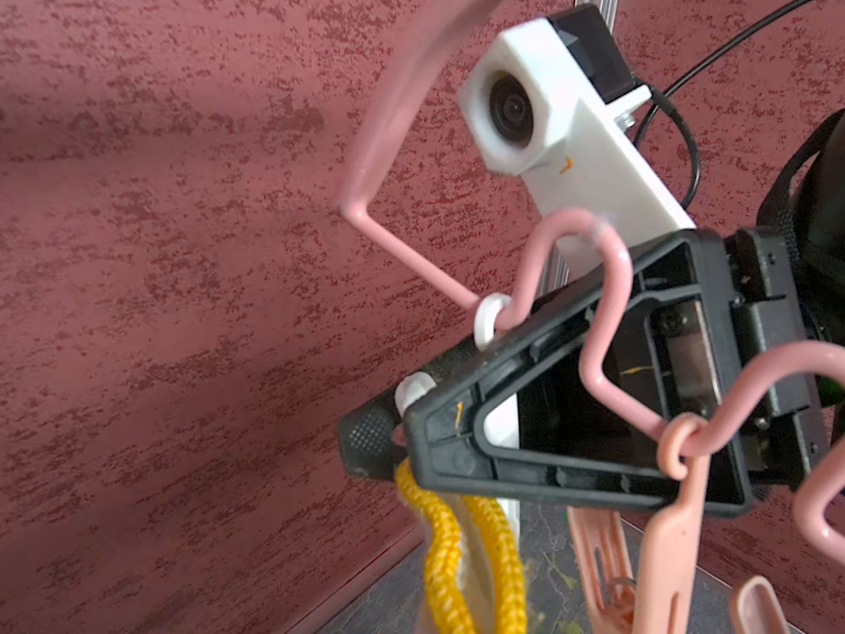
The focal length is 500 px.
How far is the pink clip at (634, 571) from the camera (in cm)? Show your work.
Actual size: about 2.9 cm
Endpoints: (578, 564), (693, 579)
Size in the image = sqrt((693 - 578)^2 + (579 - 564)^2) = 116 px
Distance from the camera = focal length * actual size / size in the image = 500 * 2.9 / 116 = 12.5 cm
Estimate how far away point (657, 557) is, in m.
0.107
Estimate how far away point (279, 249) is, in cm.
35.8
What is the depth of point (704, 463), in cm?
10.9
